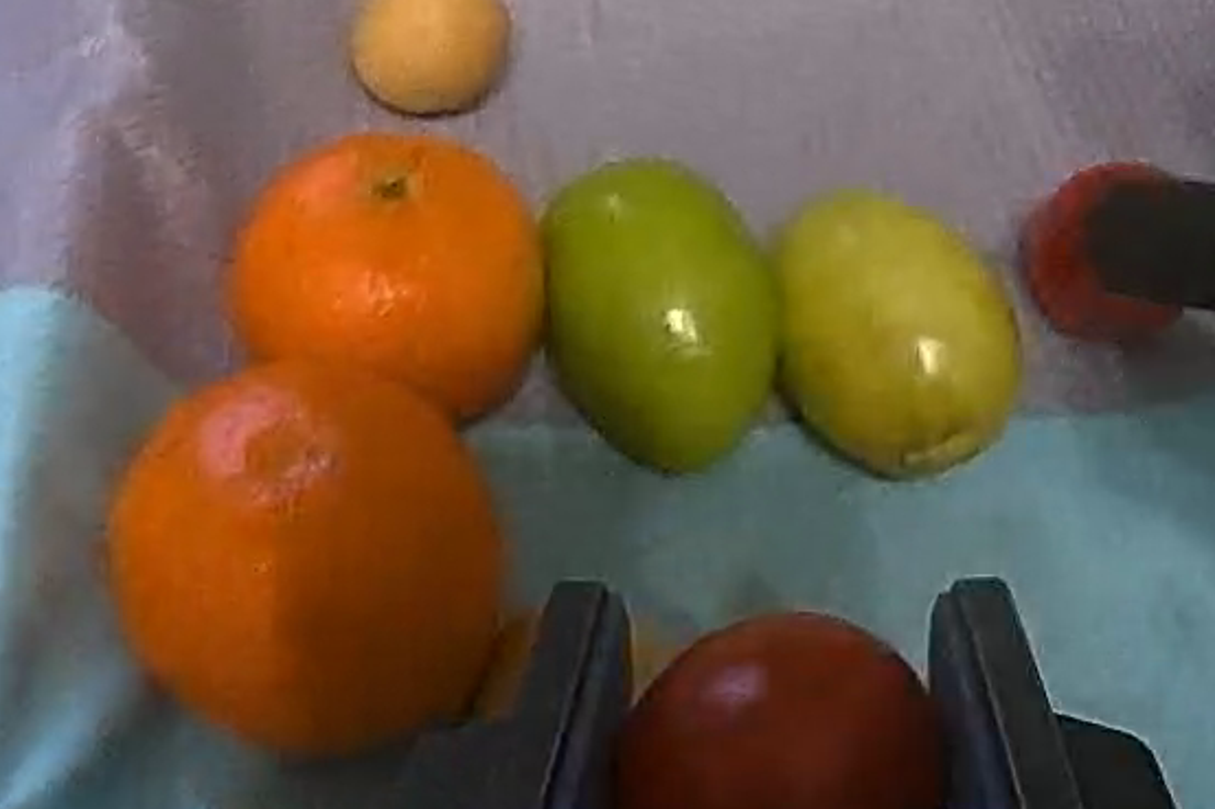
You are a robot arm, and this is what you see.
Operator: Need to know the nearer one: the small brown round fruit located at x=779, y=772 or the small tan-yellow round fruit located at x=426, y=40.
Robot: The small brown round fruit
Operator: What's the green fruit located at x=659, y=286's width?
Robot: 32 mm
